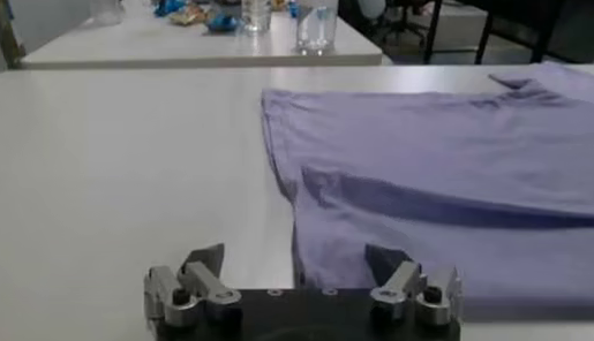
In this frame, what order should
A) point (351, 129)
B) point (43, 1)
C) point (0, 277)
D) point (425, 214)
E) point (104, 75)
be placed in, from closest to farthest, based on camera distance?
point (0, 277) → point (425, 214) → point (351, 129) → point (104, 75) → point (43, 1)

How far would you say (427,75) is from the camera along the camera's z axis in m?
0.549

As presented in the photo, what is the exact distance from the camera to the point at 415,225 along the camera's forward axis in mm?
266

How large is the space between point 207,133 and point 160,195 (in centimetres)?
10.9

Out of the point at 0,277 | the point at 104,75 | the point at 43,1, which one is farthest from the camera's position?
the point at 43,1

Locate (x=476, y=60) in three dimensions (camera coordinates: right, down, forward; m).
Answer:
(1.463, -0.899, 3.141)

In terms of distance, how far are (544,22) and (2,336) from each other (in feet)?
8.135

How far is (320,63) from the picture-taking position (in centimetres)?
62.1

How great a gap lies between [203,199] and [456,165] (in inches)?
8.55

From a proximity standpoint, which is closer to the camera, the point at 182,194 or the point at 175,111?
the point at 182,194

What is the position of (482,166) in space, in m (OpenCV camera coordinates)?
(0.160, -0.004, 0.336)

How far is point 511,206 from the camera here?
0.277 m

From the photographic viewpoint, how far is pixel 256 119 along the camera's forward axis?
0.413 metres

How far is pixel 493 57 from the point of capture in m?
3.105

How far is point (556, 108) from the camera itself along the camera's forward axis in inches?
17.40

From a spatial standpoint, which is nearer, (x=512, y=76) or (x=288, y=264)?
(x=288, y=264)

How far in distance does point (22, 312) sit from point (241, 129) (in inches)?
9.63

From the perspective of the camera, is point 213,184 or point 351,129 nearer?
point 213,184

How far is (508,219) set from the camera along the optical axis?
273 millimetres

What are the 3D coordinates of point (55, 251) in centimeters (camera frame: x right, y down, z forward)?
(-15.7, 5.3, 23.7)

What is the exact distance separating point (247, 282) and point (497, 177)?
22.3 cm

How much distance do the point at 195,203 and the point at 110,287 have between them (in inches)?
3.46

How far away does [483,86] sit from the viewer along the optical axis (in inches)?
20.53
